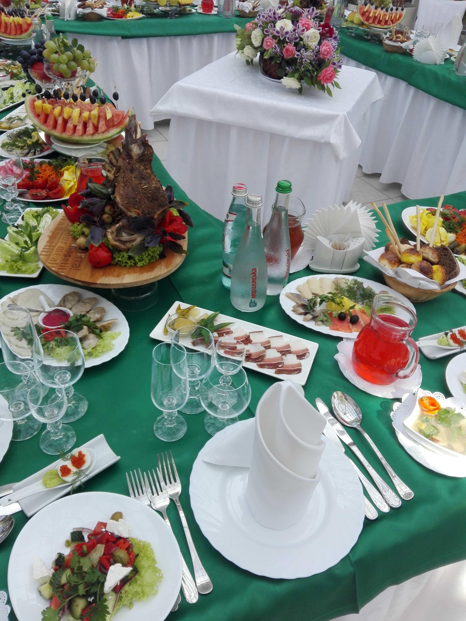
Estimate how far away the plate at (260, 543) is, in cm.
68.2
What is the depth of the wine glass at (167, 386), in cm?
72.3
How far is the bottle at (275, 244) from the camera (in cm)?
103.2
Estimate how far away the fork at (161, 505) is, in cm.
63.3
